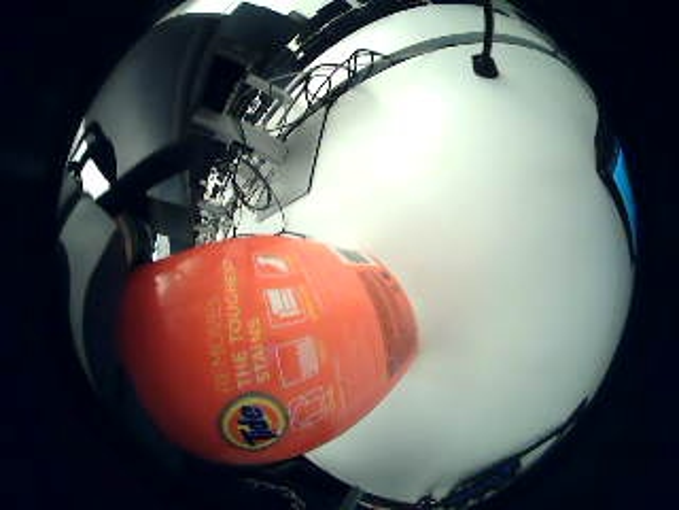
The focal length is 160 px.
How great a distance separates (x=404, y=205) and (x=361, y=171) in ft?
0.248

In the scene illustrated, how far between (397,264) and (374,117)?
0.202 metres

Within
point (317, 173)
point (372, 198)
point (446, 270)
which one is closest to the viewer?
point (446, 270)

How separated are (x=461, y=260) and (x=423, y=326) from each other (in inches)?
2.40

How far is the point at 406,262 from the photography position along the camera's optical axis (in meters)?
0.134

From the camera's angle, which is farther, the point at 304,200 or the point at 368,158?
the point at 304,200

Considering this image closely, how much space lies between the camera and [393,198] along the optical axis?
0.150 meters

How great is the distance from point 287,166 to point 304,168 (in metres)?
0.070

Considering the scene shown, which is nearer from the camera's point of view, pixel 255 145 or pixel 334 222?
pixel 334 222

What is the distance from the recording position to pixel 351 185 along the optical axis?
191 mm

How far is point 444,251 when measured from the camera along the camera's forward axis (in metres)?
0.113

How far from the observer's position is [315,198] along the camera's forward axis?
233mm

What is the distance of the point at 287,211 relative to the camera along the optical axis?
0.918ft

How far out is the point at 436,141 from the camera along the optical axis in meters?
0.125

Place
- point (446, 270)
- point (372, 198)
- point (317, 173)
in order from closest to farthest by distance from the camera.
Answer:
point (446, 270) < point (372, 198) < point (317, 173)

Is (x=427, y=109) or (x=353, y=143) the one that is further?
(x=353, y=143)

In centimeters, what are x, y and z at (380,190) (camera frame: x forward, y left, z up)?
(16.1, -3.8, 5.8)

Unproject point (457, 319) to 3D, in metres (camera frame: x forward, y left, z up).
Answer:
(0.097, -0.084, -0.056)

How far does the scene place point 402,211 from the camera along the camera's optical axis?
143 mm

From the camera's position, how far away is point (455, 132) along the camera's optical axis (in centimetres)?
11.3

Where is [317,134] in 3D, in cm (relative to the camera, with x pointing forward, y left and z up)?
(25.3, 5.0, 20.2)

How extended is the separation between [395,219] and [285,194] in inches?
8.71

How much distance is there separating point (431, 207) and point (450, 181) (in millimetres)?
29
